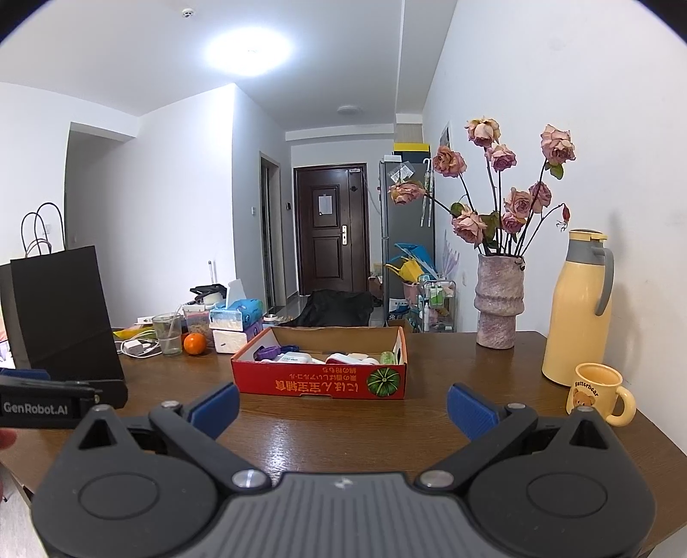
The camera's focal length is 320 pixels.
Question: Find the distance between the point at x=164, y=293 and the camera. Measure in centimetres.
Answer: 317 cm

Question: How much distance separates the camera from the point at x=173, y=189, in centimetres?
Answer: 289 cm

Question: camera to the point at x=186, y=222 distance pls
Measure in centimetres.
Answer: 296 cm

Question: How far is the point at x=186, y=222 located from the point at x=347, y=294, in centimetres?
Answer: 203 cm

